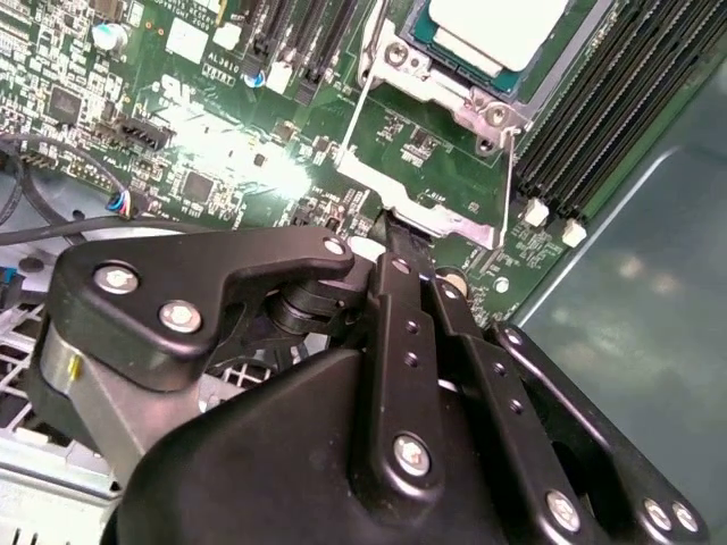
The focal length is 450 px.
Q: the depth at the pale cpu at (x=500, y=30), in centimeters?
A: ~16.1 cm.
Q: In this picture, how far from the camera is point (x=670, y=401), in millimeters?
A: ~187 mm.
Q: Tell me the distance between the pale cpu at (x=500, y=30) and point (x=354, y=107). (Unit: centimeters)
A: ~6.0 cm.
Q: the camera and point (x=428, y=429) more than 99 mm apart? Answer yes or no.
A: No.
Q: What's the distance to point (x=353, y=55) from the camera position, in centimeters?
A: ~17.1 cm.
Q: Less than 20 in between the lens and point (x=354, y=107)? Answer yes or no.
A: Yes.
